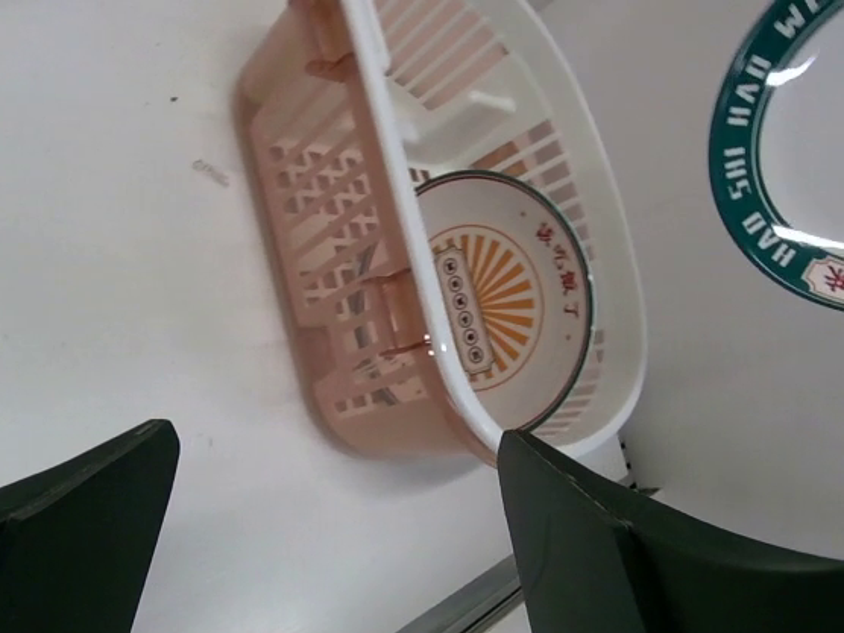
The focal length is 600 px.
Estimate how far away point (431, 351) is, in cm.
33.1
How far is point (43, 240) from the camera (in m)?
0.357
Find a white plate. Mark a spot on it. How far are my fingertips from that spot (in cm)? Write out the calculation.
Where the fingertips would meet: at (333, 436), depth ≈ 14.9 cm
White plate: at (512, 266), depth ≈ 41.7 cm
Forward = object depth - fingertip depth = 41.7 - 14.9 = 26.8 cm
Right of the fingertips ≈ 11.4 cm
Down from the fingertips ≈ -8.9 cm
Total distance = √(forward² + right² + down²) = √(26.8² + 11.4² + (-8.9)²) = 30.5 cm
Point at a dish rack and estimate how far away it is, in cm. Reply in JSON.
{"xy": [366, 97], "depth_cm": 34.3}
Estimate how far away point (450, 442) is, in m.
0.363
